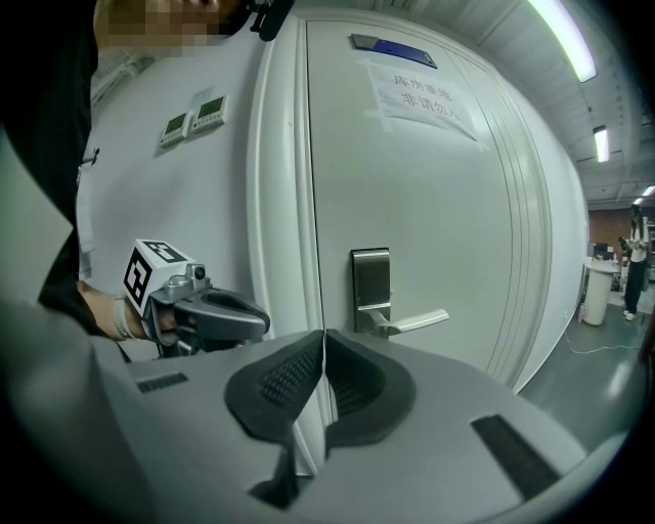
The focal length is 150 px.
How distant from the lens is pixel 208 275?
260 millimetres

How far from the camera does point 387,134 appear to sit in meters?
0.254

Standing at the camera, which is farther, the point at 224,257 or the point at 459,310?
the point at 459,310

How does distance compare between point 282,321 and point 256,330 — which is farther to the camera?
point 282,321

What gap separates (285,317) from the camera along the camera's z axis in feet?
0.825

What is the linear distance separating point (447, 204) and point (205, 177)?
0.509 metres

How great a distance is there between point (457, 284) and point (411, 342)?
0.169m

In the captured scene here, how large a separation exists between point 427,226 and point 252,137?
0.367 meters

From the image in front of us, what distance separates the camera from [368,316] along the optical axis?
272 mm

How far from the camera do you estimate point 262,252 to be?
23.5 cm

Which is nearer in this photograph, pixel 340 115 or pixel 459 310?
pixel 340 115

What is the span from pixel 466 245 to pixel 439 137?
259mm

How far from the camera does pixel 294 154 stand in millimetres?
244

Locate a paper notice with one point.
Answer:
(420, 95)

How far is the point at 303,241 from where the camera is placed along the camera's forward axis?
260mm

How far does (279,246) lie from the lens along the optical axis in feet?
0.799

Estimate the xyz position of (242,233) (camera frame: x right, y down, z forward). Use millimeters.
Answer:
(-156, -45, 256)

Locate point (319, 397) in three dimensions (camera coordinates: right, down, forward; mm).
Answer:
(-19, 316, 282)

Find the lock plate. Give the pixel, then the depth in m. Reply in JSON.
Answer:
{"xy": [370, 279], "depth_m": 0.268}
